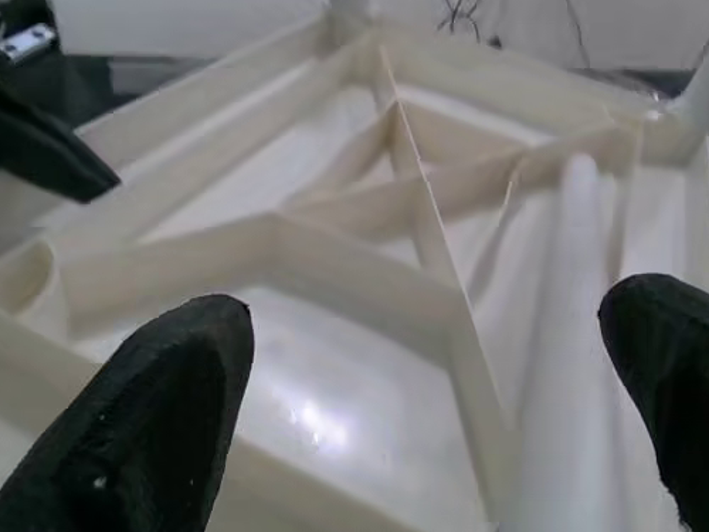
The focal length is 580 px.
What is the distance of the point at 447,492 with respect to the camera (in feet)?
0.692

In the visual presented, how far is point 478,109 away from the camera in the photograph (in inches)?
18.42

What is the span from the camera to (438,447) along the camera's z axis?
22.5 centimetres

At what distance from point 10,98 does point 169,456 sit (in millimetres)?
243

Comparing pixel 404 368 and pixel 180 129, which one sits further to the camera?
pixel 180 129

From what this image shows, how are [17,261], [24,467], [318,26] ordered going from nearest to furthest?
[24,467] → [17,261] → [318,26]

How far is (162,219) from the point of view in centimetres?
30.5

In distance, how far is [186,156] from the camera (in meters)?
0.322

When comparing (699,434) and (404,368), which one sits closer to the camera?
(699,434)

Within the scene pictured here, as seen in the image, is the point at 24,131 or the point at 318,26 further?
the point at 318,26

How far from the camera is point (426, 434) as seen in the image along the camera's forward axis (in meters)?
0.229

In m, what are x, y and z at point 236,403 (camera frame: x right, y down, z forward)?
(-0.019, 0.023, 0.097)

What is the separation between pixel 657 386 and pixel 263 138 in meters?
0.325

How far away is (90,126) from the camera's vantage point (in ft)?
0.983

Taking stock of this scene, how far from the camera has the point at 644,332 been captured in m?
0.087

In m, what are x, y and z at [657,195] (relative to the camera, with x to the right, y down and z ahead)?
(0.208, -0.049, 0.381)

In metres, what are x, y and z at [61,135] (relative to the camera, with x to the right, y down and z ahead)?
(-0.133, -0.059, 0.265)

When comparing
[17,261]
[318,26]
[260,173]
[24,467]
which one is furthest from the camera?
[318,26]

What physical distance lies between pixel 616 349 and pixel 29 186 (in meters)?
0.268

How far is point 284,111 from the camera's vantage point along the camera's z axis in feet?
1.300

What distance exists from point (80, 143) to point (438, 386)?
0.644 ft

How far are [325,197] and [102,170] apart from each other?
0.342 feet
